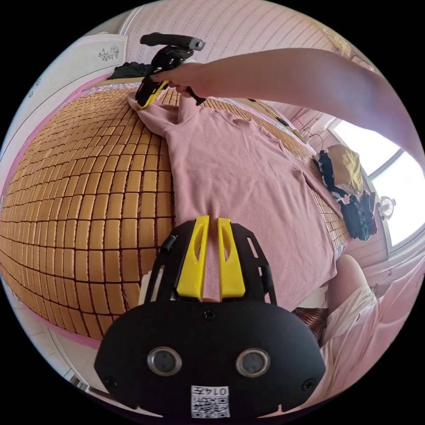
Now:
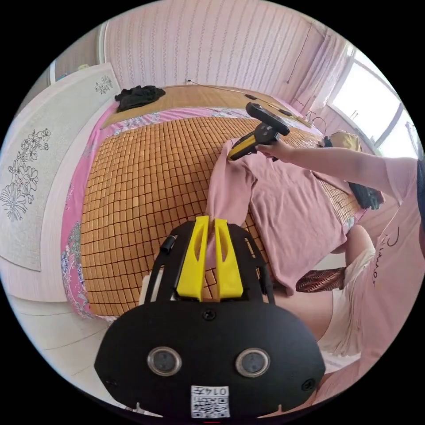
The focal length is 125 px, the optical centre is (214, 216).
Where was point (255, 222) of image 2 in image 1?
[177, 210]
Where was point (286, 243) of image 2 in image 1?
hidden
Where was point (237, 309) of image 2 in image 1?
on the gripper
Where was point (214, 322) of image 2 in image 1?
on the gripper
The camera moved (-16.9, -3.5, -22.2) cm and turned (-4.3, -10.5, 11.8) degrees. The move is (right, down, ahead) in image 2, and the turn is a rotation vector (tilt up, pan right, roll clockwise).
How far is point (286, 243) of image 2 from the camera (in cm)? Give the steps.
In image 1: hidden, so can't triangulate
Estimated depth ~ 40.4 cm
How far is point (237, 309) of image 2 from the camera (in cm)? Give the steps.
In image 1: it moves with the camera, so can't triangulate
Estimated depth ~ 4.8 cm
